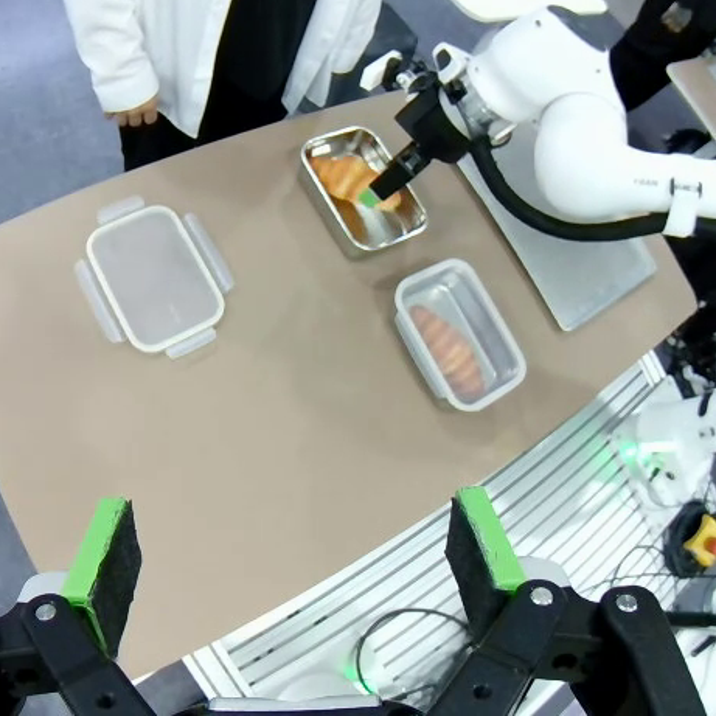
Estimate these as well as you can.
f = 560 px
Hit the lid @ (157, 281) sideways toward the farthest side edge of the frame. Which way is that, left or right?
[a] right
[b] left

a

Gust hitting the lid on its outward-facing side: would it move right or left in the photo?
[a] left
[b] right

b

